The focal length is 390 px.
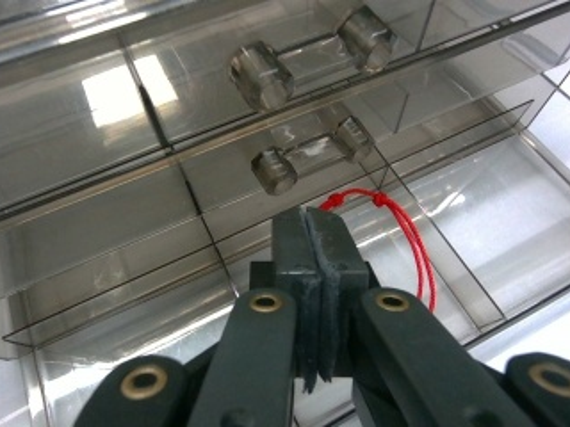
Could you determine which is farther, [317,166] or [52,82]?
[317,166]

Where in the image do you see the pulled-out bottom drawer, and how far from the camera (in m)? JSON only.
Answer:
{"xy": [521, 203], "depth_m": 0.165}

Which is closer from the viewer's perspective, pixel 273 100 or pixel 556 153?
pixel 273 100

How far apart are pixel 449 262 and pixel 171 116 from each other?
0.12 meters

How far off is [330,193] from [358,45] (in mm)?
88

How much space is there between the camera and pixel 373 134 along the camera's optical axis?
127 millimetres

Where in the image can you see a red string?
[382, 200]

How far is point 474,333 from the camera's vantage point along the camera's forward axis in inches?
5.45

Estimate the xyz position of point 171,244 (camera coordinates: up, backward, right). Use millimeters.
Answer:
(-13, -155, -46)

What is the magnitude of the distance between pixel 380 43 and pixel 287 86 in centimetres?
2.2

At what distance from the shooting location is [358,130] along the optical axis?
0.11m

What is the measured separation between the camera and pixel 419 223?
0.16m

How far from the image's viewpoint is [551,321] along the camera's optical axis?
0.463 ft

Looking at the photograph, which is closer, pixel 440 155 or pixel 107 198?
pixel 107 198

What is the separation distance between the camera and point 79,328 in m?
0.14

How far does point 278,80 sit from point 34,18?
0.141ft

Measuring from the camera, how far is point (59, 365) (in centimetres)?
13.2

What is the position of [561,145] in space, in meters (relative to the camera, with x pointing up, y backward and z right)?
(0.030, -0.172, 0.121)

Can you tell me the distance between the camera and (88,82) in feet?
0.23
